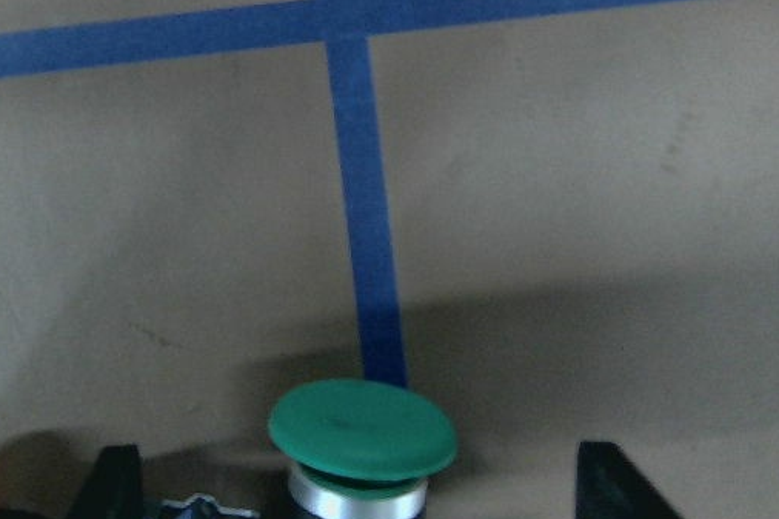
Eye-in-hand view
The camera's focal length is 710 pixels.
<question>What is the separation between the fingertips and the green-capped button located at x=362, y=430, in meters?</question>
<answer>0.022</answer>
